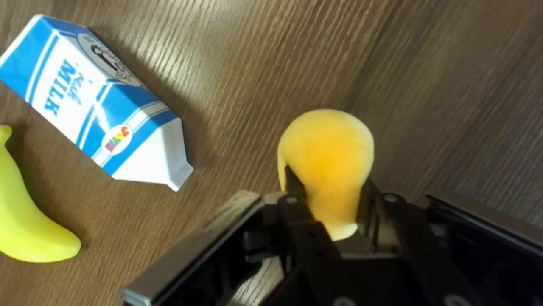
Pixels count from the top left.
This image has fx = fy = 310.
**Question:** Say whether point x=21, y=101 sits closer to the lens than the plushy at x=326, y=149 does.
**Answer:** nope

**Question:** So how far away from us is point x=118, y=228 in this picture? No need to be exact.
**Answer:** 22cm

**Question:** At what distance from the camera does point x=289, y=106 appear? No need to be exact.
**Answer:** 19cm

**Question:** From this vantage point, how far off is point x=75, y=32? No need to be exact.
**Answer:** 16cm

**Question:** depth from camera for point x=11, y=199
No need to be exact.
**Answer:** 19cm

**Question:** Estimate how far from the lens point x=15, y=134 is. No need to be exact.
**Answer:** 20cm

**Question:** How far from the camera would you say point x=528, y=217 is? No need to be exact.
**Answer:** 20cm

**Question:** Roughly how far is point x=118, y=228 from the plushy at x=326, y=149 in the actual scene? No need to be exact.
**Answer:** 16cm

